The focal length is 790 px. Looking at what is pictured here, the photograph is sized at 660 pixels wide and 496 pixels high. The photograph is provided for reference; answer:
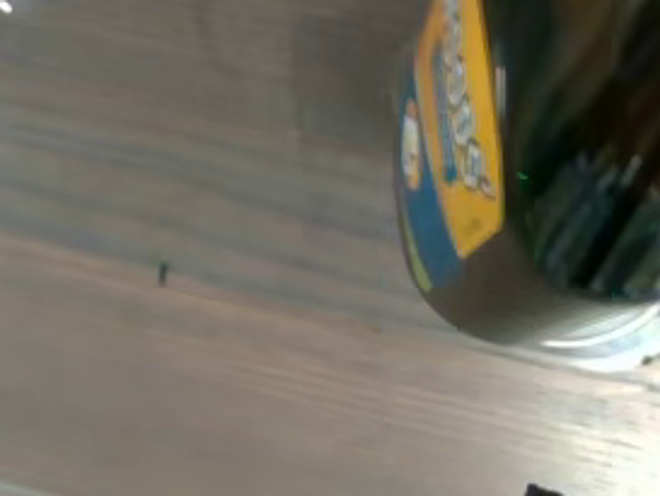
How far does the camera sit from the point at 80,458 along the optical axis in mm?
198

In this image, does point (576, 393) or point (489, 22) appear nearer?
point (489, 22)

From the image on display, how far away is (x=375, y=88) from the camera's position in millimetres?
156

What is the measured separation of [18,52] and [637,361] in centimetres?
14.8

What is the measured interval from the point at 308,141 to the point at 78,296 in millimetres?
66

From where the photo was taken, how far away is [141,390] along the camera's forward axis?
188 millimetres

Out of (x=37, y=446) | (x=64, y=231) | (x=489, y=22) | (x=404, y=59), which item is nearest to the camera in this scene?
(x=489, y=22)

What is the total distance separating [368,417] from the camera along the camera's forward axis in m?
0.186

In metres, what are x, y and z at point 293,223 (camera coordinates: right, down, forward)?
(-0.008, -0.005, 0.168)

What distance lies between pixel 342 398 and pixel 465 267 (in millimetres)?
91

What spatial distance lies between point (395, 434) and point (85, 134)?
0.323 feet

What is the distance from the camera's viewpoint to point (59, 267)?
0.582 ft

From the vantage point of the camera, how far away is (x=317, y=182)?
0.539 ft

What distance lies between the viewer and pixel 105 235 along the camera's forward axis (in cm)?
17.3

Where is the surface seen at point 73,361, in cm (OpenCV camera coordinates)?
(-6.2, 2.8, 18.7)

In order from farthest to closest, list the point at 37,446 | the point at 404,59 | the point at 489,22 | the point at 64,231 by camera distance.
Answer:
the point at 37,446
the point at 64,231
the point at 404,59
the point at 489,22

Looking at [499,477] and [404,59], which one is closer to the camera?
[404,59]

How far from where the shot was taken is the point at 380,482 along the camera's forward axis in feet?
0.633

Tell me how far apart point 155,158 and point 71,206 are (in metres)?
0.023

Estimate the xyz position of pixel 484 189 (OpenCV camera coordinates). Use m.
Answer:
(0.017, -0.006, 0.089)

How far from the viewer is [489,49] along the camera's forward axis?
8.2 cm

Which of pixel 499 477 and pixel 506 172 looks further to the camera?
pixel 499 477

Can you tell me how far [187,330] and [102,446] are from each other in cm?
4.2
